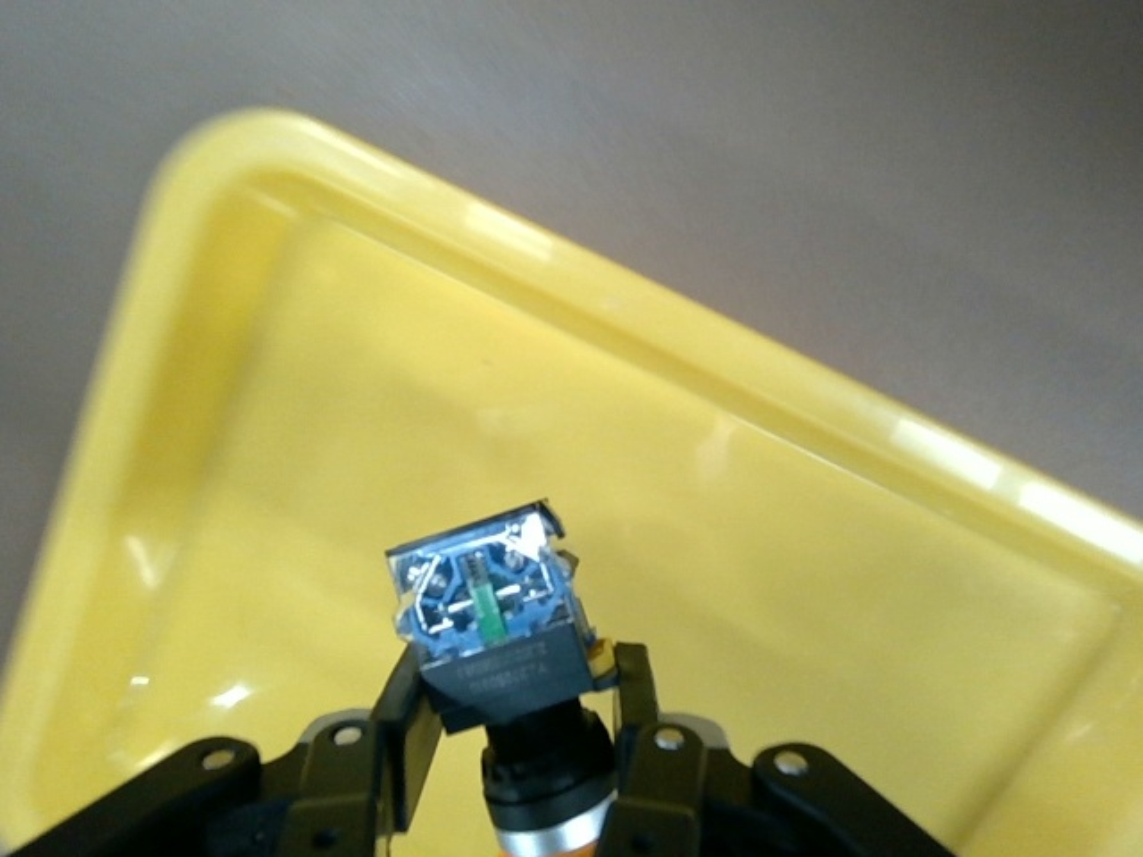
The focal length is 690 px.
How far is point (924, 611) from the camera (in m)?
0.224
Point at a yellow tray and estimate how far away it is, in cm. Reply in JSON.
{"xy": [750, 520], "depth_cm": 22.2}
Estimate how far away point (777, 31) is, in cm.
19.2
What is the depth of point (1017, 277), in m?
0.201
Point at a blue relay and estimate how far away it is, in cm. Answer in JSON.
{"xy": [484, 624], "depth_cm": 14.3}
